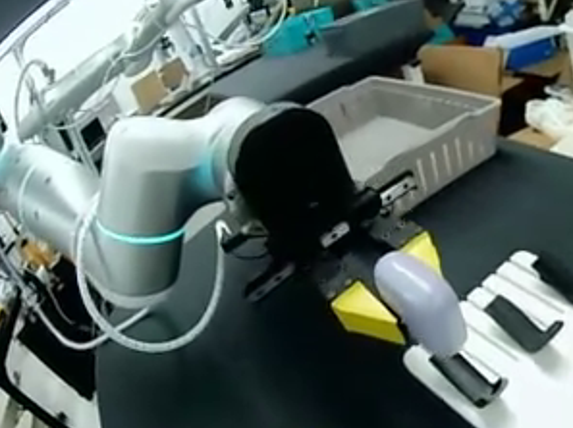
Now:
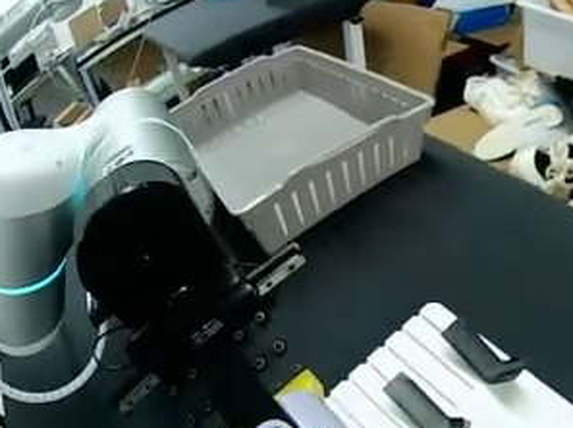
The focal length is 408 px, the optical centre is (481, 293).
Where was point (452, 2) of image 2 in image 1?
[500, 41]
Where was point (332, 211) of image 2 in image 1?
[426, 197]
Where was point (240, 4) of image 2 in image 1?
[302, 57]
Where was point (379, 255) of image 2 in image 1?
[469, 224]
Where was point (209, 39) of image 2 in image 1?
[280, 88]
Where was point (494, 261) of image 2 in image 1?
[570, 219]
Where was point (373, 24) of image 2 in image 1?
[430, 66]
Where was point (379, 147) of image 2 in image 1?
[459, 142]
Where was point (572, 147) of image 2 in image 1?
out of view
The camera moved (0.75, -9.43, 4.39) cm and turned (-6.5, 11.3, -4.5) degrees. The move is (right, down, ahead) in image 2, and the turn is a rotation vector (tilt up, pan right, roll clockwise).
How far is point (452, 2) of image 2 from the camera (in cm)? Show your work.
In image 1: (500, 41)
Lens distortion: too large to triangulate
Depth ≈ 178.0 cm
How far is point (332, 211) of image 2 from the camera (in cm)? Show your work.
In image 1: (426, 197)
Lens distortion: too large to triangulate
Depth ≈ 41.1 cm
